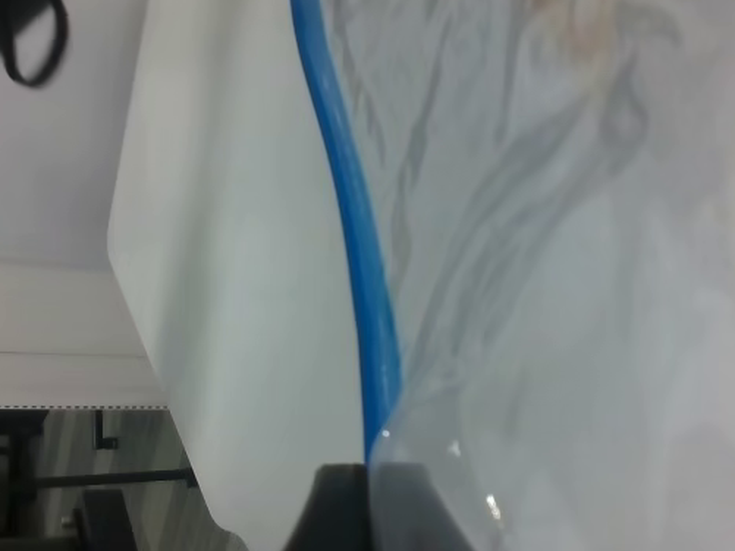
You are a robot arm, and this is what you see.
Q: Checking: how far is point <565, 409> from my camera right now? Answer in a sentence.
A: From the look of it, point <565, 409> is 10.4 in from the camera.
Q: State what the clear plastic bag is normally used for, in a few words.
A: Holding or storing items
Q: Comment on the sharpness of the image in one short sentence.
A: The image is somewhat soft and blurry.
Q: Distance of the blue strip at <346, 195> from the lens? Answer in a sentence.
A: Measured from the camera, the blue strip at <346, 195> is 14.7 in away.
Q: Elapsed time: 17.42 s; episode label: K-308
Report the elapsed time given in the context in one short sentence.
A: The elapsed time is 17.42 s.
Q: Let me know how far beyond point <656, 500> point <292, 138> sits along the viewing direction. Answer in a sentence.
A: Behind point <656, 500>, at a greater camera distance, sits point <292, 138>, by 7.5 in.
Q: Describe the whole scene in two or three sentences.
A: A clear plastic bag with a blue strip along its edge lies on a white surface. Dark gripper parts are visible at the bottom of the view, partly behind the plastic. Pale grey and white surfaces and some dark objects appear beyond the edge on the left.
